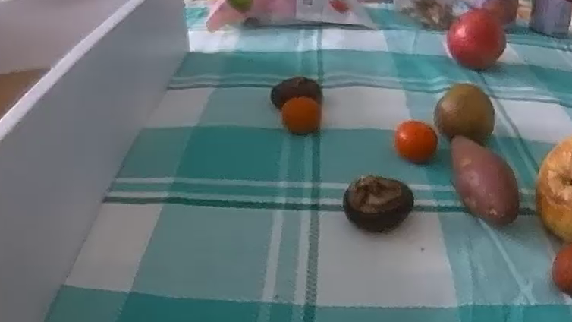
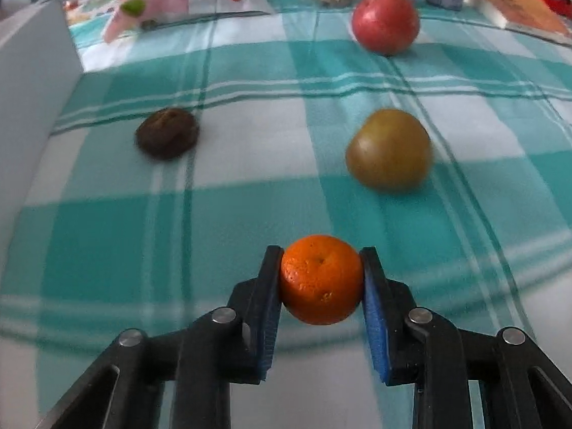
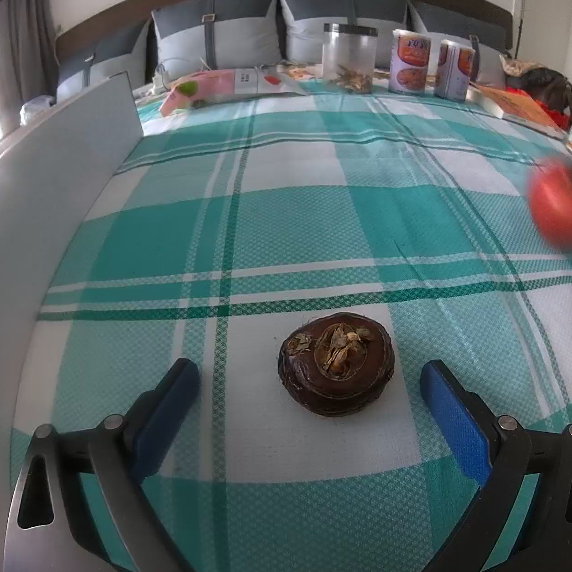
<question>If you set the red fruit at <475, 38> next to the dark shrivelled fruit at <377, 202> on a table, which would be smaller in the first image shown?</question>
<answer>the dark shrivelled fruit</answer>
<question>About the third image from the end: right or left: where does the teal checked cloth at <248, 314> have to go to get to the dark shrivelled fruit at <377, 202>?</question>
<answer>right</answer>
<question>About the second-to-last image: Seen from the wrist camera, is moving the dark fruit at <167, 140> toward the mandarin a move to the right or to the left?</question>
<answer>right</answer>
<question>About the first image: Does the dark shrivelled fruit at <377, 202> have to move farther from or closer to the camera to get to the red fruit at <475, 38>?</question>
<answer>farther</answer>
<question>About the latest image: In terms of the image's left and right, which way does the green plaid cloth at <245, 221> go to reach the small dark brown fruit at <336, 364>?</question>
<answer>right</answer>
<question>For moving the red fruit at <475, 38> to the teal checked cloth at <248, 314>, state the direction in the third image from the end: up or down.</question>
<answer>down</answer>
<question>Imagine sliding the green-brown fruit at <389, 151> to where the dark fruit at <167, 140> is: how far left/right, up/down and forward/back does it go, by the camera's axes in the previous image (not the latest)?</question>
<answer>left by 12.9 cm, up by 1.0 cm, forward by 2.4 cm</answer>
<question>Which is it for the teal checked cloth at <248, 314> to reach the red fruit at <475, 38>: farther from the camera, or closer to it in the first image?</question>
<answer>farther</answer>
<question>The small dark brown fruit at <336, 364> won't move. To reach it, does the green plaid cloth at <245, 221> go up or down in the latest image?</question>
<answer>down</answer>
